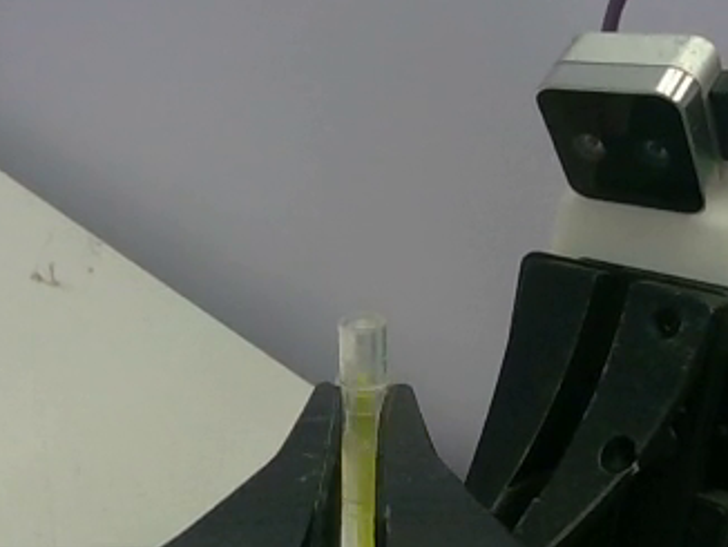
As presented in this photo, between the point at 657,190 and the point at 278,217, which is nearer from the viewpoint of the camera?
the point at 657,190

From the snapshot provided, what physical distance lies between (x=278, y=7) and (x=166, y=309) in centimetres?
27.6

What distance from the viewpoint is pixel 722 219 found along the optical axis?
216 millimetres

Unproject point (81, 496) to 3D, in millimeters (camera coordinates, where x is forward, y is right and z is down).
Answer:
(552, -178, 141)

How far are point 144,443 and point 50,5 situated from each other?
0.434 m

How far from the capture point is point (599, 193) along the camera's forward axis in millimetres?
234

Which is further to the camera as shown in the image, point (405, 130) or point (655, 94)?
point (405, 130)

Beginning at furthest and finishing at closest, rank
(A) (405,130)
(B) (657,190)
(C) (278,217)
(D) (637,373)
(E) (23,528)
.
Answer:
(C) (278,217), (A) (405,130), (E) (23,528), (B) (657,190), (D) (637,373)

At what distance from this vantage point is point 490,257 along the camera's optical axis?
75.1 cm

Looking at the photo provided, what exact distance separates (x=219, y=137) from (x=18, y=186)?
0.631ft

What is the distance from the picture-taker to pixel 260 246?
2.667 feet

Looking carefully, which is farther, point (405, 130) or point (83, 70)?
point (83, 70)

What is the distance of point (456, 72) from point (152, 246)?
0.336 m

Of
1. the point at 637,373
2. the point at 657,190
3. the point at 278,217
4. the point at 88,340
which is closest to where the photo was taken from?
the point at 637,373

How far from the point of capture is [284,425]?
0.125m

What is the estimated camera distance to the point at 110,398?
0.641 metres

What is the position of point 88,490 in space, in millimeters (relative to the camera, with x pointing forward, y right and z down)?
(559, -176, 138)

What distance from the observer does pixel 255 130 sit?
785 mm

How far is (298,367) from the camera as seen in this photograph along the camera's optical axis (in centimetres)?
83.4

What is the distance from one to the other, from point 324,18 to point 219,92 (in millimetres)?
118

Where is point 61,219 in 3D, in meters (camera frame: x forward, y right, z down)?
(0.805, -0.274, -0.048)

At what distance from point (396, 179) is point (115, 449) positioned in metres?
0.324

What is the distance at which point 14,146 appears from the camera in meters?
0.865
